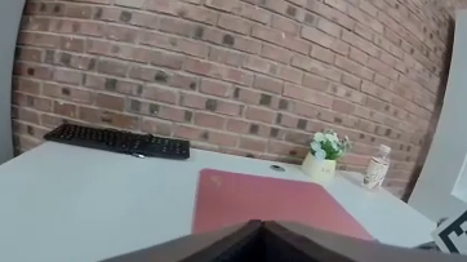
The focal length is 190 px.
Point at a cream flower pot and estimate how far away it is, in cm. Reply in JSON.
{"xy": [319, 169], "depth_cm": 69.1}
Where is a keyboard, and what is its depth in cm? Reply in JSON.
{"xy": [121, 142], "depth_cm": 49.7}
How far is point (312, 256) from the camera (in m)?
0.067
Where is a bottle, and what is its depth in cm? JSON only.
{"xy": [379, 164], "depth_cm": 65.7}
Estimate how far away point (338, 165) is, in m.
0.906
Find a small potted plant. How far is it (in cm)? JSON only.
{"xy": [328, 146], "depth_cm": 66.1}
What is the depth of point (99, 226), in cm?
23.4
